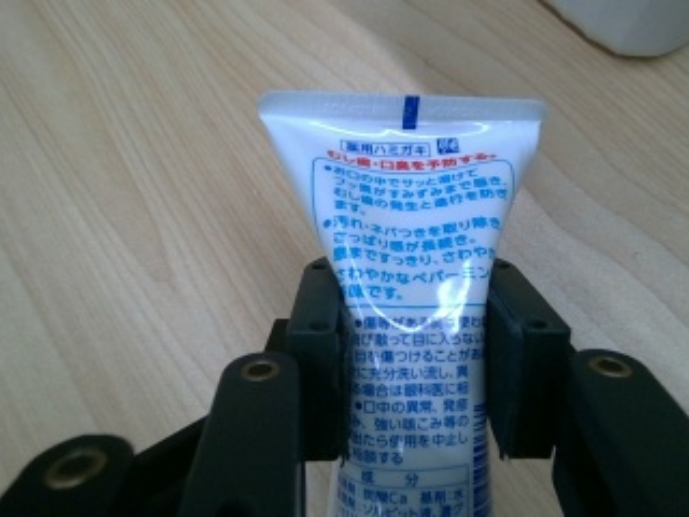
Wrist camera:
Q1. Distance of the white tube seen at (x=410, y=248) from the lens? Round it.
A1. about 3 inches

Q2. is pixel (x=377, y=177) more distant from the lens than pixel (x=123, y=126)
(Y/N)
A2. N

Q3. Pixel (x=26, y=399) or pixel (x=289, y=128): which one is farther away from the camera?
A3. pixel (x=26, y=399)

Q4. Am I right that pixel (x=377, y=74) is closer to the camera than pixel (x=623, y=395), or not? (Y/N)
A4. N

Q5. Is pixel (x=399, y=468) out past 2 inches from the camera? (Y/N)
A5. Y

Q6. what is distance between pixel (x=623, y=395) and pixel (x=26, y=399)
Round it.
A6. about 6 inches

